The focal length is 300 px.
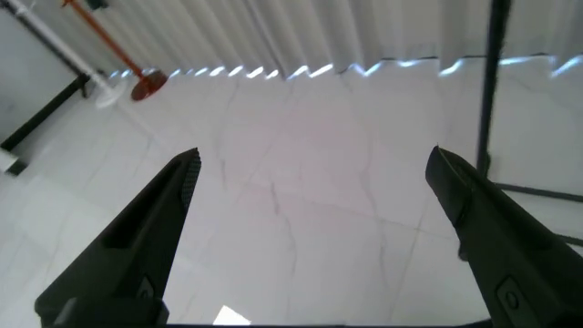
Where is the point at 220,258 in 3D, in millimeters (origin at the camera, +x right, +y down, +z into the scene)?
(-295, 389, 1251)

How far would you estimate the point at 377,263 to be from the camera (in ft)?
3.302

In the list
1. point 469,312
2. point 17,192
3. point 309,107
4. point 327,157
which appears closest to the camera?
point 469,312

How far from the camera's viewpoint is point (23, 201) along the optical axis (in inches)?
89.10

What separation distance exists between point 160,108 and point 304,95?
121.2 centimetres

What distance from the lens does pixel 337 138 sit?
1.416 m

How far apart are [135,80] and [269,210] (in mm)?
2209

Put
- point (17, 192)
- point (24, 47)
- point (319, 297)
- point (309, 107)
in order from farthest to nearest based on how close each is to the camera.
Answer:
point (24, 47)
point (17, 192)
point (309, 107)
point (319, 297)

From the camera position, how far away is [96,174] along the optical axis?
205.5 cm

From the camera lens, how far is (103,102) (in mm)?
2801

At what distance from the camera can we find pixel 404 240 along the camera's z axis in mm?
1017

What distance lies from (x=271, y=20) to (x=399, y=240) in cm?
127.8

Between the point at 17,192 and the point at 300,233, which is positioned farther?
the point at 17,192

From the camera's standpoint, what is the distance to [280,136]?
1.588m

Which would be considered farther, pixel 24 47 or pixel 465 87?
pixel 24 47

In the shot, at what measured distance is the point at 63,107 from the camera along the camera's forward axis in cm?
319.3

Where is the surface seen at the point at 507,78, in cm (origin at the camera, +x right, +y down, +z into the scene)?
(91.9, -37.2, 124.8)

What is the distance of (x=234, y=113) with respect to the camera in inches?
73.51

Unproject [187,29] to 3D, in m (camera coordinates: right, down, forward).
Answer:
(-0.714, -0.943, 2.030)

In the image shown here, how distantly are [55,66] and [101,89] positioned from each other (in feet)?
1.775

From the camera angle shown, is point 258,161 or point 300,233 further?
point 258,161

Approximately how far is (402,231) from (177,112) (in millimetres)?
1748

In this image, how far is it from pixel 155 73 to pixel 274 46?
141.4cm
